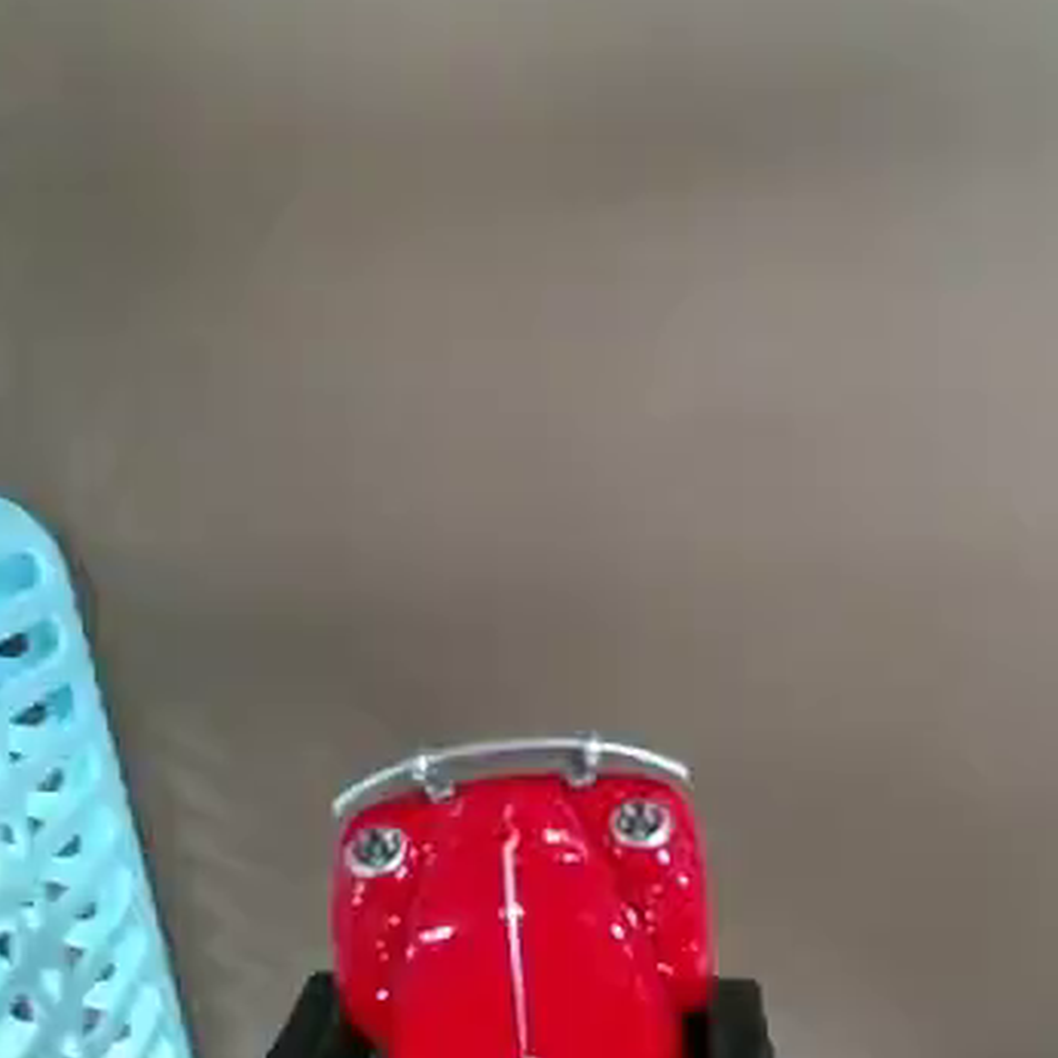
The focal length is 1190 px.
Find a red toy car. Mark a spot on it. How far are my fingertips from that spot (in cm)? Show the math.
Where the fingertips would meet: pixel (538, 1035), depth ≈ 15.6 cm
Red toy car: pixel (518, 885), depth ≈ 13.3 cm
Ahead = object depth - fingertip depth = 13.3 - 15.6 = -2.3 cm
Right of the fingertips ≈ -0.1 cm
Down from the fingertips ≈ -2.4 cm
Total distance = sqrt(ahead^2 + right^2 + down^2) = sqrt((-2.3)^2 + (-0.1)^2 + (-2.4)^2) = 3.3 cm
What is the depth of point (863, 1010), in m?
0.388
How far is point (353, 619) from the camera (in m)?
0.353
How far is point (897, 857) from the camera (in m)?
0.375
